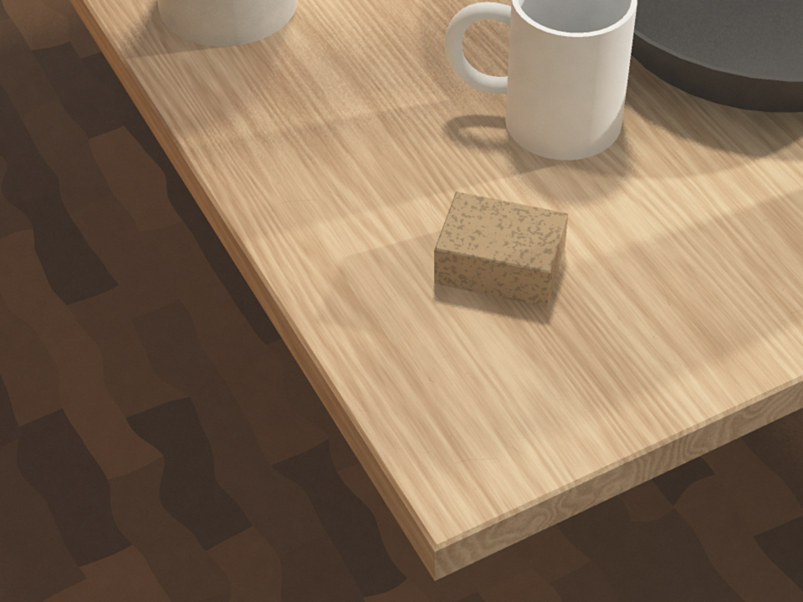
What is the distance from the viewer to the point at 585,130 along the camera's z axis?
89.9 centimetres

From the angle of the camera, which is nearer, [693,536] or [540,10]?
[540,10]

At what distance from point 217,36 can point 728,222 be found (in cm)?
33.0

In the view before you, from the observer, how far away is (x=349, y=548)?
1621 mm

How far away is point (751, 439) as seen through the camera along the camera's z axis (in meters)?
1.704

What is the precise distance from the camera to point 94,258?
6.190ft

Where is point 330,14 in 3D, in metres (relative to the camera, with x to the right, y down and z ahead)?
(-0.044, -0.179, 1.003)

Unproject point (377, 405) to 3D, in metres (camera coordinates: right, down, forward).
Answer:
(-0.012, 0.052, 0.801)

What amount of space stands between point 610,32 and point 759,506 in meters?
0.911

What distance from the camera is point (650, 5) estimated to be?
998 mm

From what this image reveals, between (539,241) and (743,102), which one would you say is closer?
(539,241)

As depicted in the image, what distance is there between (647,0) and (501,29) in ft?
0.312

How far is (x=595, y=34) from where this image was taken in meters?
0.847

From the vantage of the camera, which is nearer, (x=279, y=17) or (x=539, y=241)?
(x=539, y=241)

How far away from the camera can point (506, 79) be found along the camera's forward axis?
0.920 metres

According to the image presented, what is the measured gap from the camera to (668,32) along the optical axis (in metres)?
0.981

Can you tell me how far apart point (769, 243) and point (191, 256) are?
111.2 cm
